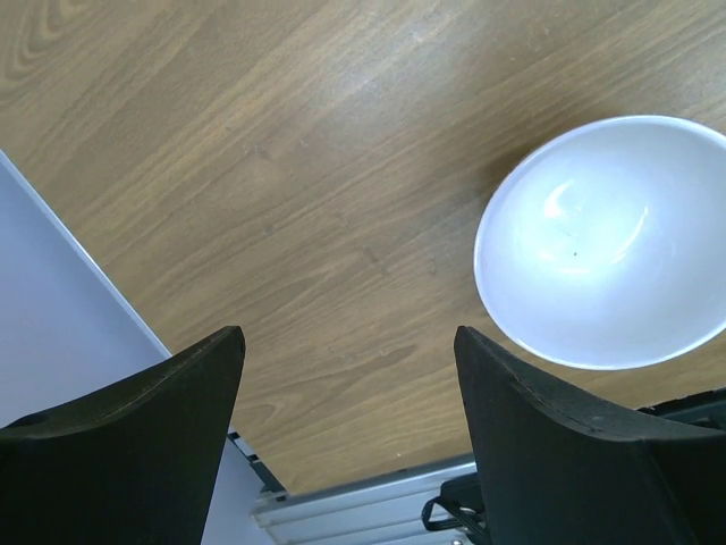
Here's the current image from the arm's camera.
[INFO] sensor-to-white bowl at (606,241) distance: 235 mm
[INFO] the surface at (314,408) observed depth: 352 mm
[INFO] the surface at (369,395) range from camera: 333 mm
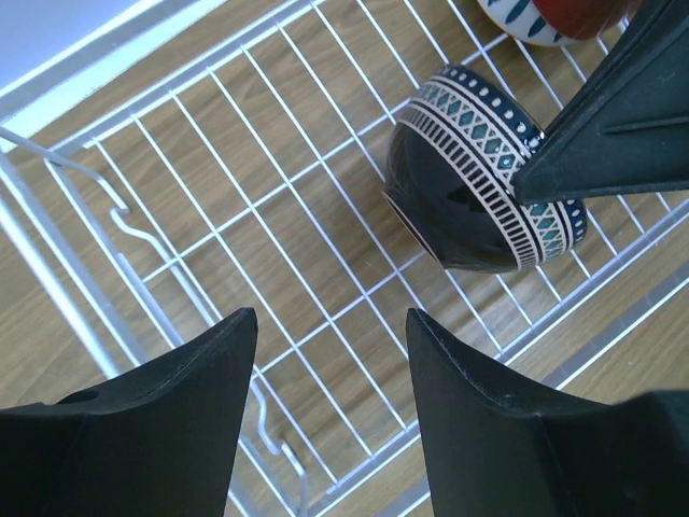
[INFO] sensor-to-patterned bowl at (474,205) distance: 174 mm
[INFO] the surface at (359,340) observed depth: 308 mm
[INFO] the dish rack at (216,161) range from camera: 301 mm
